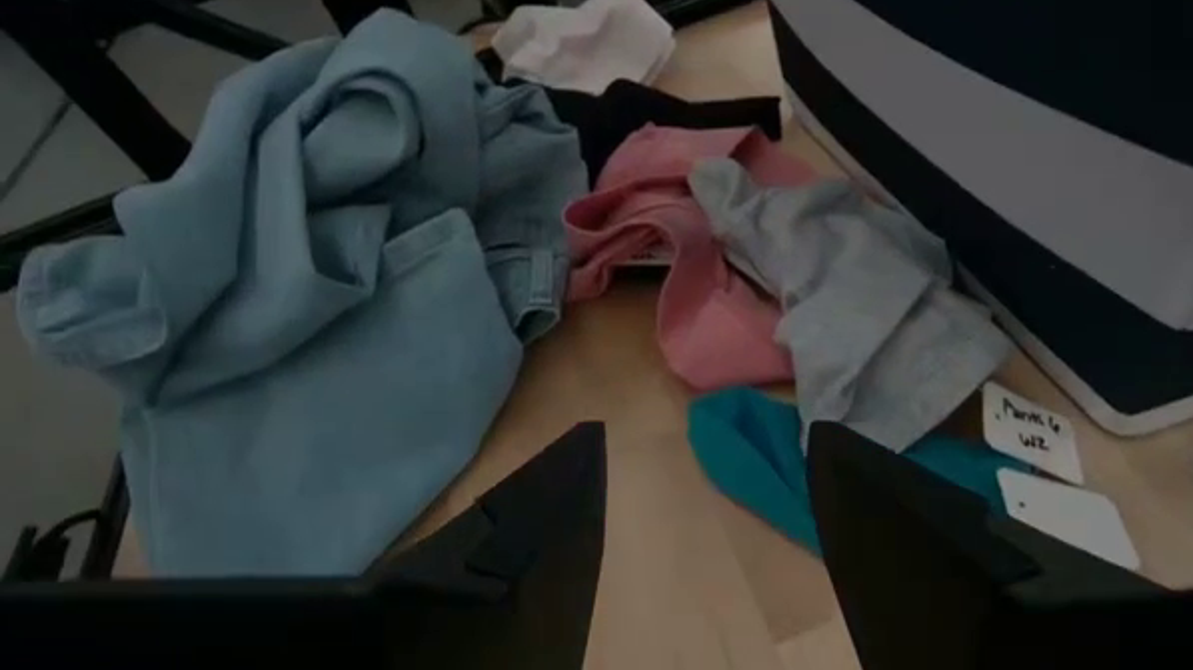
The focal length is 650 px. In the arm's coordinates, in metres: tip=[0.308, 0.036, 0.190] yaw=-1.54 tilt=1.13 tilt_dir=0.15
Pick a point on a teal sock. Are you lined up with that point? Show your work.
Teal sock: pixel (770, 465)
Where the gripper would land if it went straight down: below the image
Offset right in the image ≈ 0.005 m
Offset up in the image ≈ 0.107 m
Image right, in the arm's axes = (cos(yaw), sin(yaw)) = (cos(-1.54), sin(-1.54)) = (0.031, -1.000)
Image up, in the arm's axes = (-sin(yaw), cos(yaw)) = (1.000, 0.031)
Move = offset right × image right + offset up × image up = 0.005 × (0.031, -1.000) + 0.107 × (1.000, 0.031) = (0.107, -0.002) m
Target = tip + move = (0.308, 0.036) + (0.107, -0.002) = (0.415, 0.034) m
Length of the move = √(0.107² + (-0.002)²) = 0.107 m
Lined up (within 0.02 m)? 0.107 ≥ 0.02, so no
